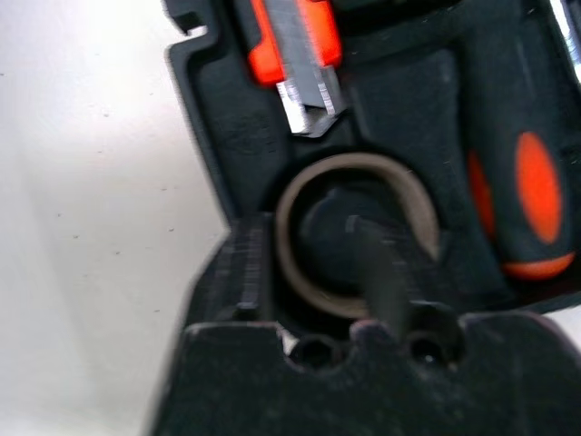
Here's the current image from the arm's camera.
Measured along its longest side, the rounded screwdriver handle is about 7.5 centimeters.
Looking through the camera, the rounded screwdriver handle is about 10.4 centimeters away.
